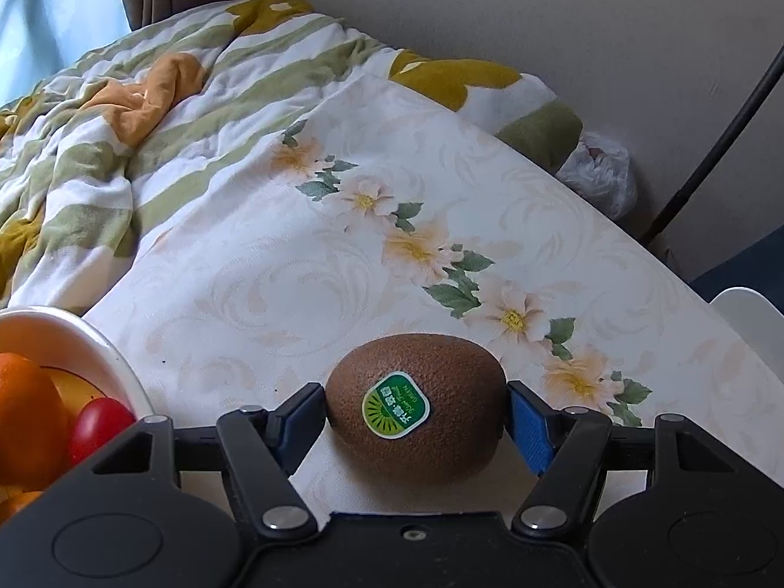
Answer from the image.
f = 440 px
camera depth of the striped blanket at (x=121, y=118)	50 cm
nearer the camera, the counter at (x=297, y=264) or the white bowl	the white bowl
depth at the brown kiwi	12 cm
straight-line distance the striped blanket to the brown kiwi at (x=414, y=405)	64 cm
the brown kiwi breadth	6 cm
